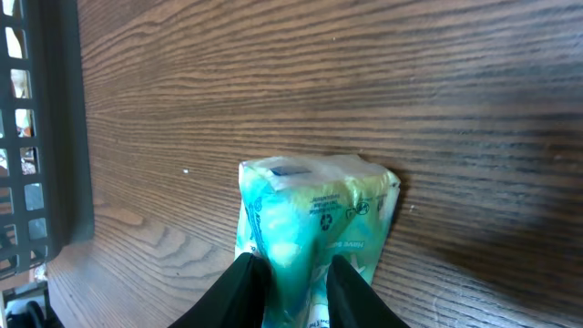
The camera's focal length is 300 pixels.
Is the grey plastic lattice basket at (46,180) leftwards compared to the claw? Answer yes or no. yes
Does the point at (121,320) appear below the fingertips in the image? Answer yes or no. yes
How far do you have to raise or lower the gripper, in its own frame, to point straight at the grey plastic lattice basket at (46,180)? down: 0.070 m
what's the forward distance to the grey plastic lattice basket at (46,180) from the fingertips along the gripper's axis about 0.182 m
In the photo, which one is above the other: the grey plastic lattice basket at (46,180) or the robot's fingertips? the grey plastic lattice basket at (46,180)
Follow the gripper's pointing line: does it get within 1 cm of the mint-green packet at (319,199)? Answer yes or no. no
